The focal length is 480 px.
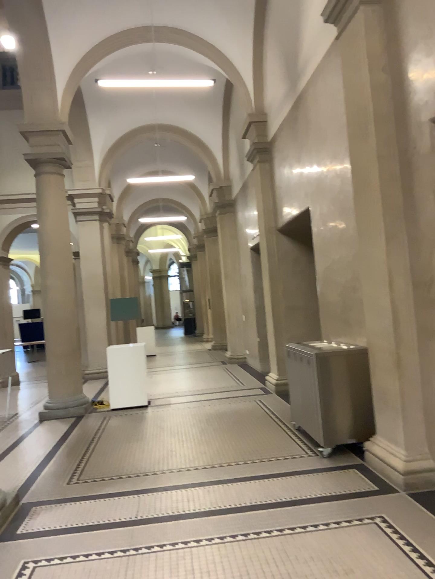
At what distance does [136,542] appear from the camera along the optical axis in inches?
127

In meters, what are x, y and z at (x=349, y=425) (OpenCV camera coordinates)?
(1.23, 1.33, 4.51)

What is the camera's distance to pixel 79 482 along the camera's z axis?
4.39 meters

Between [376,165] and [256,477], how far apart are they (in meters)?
2.87

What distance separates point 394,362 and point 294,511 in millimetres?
1414

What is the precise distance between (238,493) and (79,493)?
1.37m

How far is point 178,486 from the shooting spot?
417 centimetres

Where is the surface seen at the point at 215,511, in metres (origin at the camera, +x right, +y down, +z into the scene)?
(-0.01, 1.72, 3.64)

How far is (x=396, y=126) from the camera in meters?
3.80

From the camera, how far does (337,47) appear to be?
14.8 feet

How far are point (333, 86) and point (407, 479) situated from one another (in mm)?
3752

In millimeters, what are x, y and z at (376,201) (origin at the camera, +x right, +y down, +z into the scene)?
(1328, -682, 4023)

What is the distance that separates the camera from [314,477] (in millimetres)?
4164

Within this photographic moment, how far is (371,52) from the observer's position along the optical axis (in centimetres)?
397

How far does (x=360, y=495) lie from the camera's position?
370 centimetres

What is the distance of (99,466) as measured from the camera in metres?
4.74

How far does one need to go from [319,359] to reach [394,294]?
1.16 m
